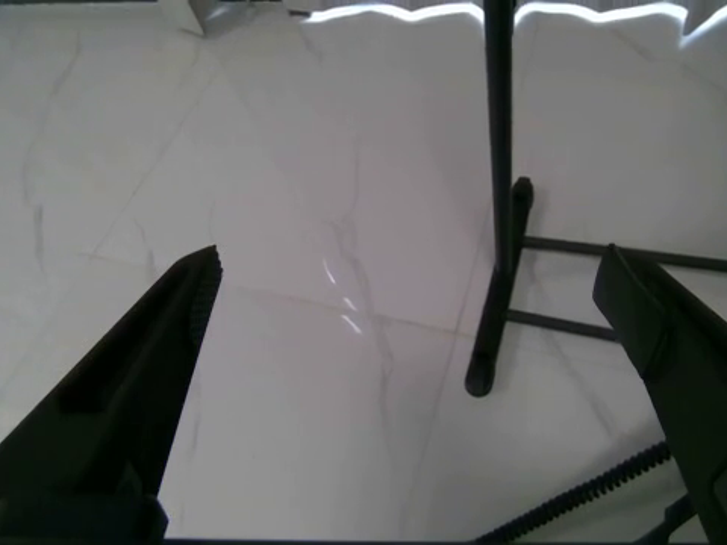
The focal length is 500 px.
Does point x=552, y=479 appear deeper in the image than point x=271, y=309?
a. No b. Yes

a. No

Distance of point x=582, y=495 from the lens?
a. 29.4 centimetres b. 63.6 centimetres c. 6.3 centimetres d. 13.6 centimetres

b. 63.6 centimetres

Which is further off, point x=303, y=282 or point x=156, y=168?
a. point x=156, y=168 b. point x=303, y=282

a. point x=156, y=168

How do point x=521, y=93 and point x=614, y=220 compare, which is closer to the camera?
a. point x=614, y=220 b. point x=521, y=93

a. point x=614, y=220

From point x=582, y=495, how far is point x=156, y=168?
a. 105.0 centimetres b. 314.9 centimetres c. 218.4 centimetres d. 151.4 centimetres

a. 105.0 centimetres

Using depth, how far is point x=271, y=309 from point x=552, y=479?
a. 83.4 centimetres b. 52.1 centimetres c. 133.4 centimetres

b. 52.1 centimetres

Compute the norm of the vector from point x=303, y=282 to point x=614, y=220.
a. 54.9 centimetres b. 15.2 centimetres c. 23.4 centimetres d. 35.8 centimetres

a. 54.9 centimetres

